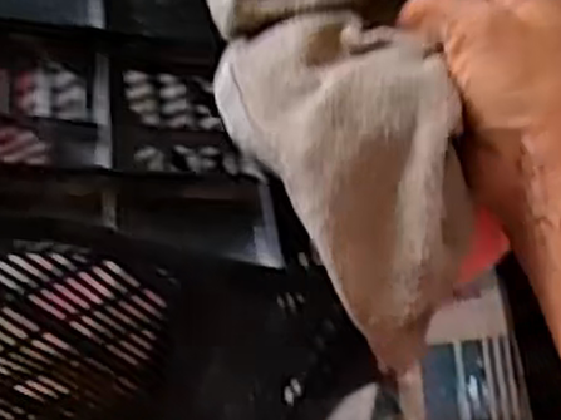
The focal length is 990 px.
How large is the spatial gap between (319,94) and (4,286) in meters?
0.438

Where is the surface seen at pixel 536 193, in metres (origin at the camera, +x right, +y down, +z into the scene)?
(0.091, -0.006, 0.346)

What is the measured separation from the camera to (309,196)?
339 mm

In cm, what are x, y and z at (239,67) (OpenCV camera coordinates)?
(-1.5, -5.3, 36.9)

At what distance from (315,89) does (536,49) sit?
0.081 m

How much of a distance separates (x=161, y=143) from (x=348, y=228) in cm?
8.6

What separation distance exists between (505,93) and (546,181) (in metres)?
0.035

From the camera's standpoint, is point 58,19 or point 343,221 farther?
point 58,19

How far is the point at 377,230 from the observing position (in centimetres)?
34.0

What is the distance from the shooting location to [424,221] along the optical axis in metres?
0.338

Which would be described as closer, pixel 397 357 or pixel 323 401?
pixel 397 357

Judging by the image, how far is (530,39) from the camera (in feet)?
1.159

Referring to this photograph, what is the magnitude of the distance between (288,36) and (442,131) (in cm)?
6.8

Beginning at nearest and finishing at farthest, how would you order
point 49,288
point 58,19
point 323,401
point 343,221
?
point 343,221 < point 58,19 < point 49,288 < point 323,401

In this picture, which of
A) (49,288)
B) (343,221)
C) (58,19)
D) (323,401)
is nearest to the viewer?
(343,221)

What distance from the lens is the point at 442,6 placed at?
36.0cm

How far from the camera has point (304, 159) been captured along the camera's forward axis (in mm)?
339

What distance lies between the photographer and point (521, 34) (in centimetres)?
35.2

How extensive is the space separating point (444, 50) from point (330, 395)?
0.549 meters

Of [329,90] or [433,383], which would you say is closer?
[329,90]

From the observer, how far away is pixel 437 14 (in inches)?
14.21

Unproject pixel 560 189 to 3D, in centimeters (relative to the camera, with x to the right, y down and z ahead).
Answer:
(9.8, -0.7, 34.0)

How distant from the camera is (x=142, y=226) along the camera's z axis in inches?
14.04
